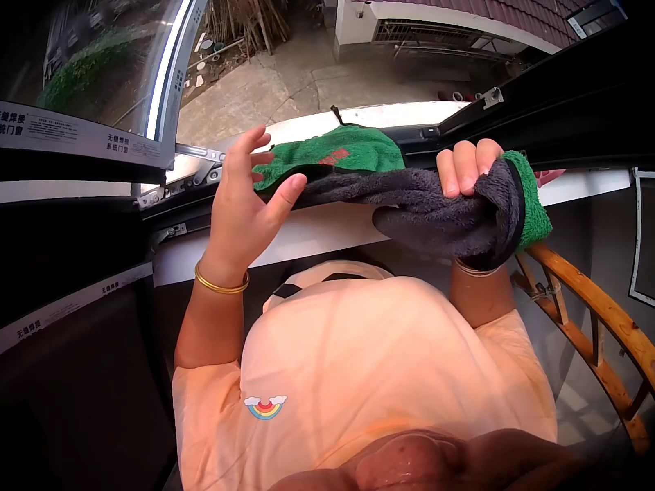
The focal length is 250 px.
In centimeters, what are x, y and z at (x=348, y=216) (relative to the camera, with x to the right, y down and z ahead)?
(4.4, -6.2, 53.3)

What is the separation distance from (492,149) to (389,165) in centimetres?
22.6

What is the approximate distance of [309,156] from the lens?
0.39 m

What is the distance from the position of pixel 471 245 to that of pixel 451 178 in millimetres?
54

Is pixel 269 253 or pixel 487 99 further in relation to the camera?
pixel 269 253

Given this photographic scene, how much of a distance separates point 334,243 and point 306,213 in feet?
0.36

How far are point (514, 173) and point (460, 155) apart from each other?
0.05 m

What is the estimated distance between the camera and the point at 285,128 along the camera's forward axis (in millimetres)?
450

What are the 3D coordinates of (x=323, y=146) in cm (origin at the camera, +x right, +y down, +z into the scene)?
(-0.5, -16.3, 39.2)

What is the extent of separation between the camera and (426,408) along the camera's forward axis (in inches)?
6.38

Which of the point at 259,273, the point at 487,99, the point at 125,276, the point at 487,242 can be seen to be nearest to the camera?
the point at 487,242

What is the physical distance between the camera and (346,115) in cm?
44.9

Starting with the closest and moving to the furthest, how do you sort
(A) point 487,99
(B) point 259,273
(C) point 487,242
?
(C) point 487,242 < (A) point 487,99 < (B) point 259,273

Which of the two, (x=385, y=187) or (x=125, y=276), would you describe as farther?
(x=125, y=276)

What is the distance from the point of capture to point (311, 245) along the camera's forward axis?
18.89 inches

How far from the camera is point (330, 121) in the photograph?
17.61 inches

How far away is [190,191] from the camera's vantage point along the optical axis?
1.313ft

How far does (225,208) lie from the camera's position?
0.22 metres

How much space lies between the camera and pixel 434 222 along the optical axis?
0.18 meters

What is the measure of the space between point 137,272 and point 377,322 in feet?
1.40

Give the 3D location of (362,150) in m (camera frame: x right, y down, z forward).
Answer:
(0.056, -0.152, 0.380)

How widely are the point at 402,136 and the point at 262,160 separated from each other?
26.2 centimetres
